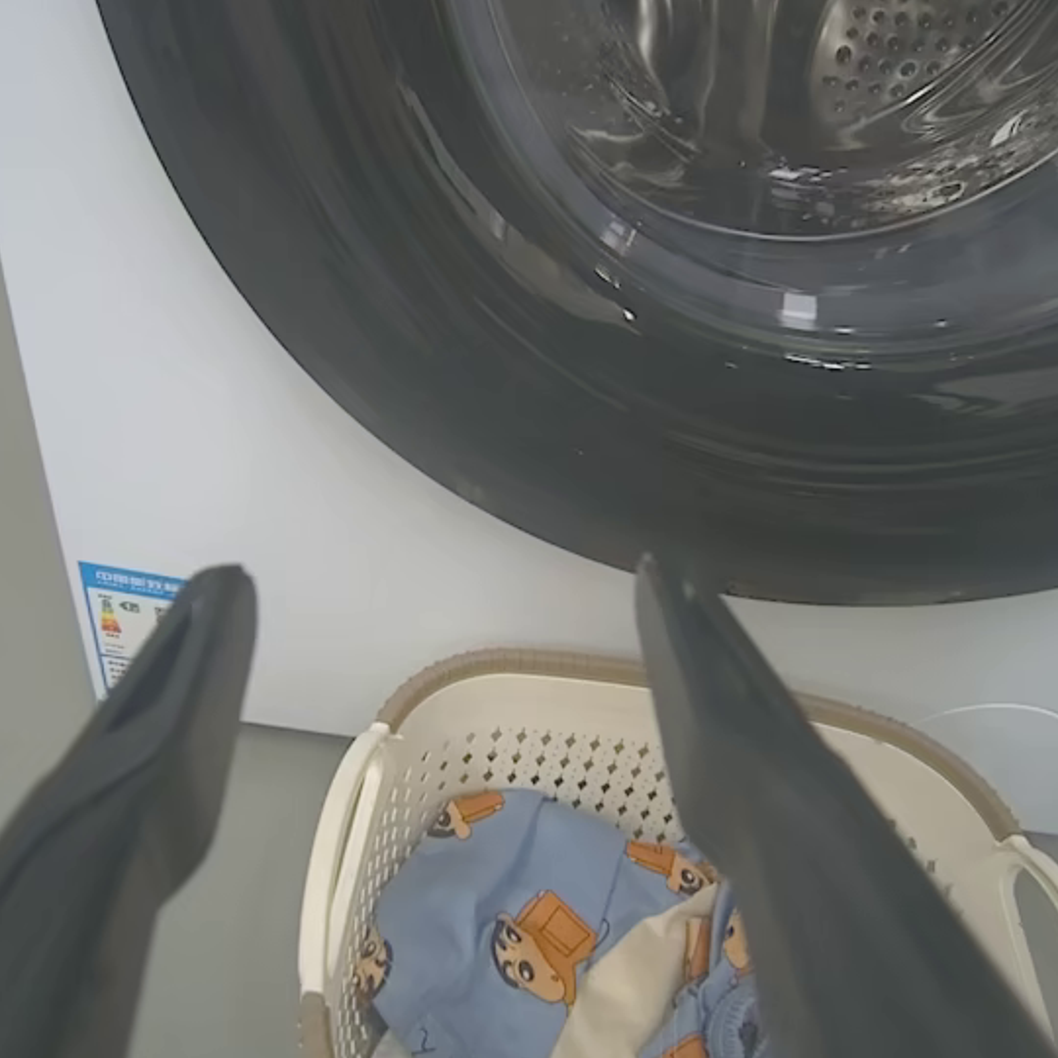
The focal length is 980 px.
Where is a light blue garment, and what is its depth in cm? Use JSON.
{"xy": [514, 898], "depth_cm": 44.7}
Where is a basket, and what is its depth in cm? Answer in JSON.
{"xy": [514, 716], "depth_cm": 46.9}
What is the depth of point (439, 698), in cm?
44.7
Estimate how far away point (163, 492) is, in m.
0.433
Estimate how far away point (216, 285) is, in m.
0.362
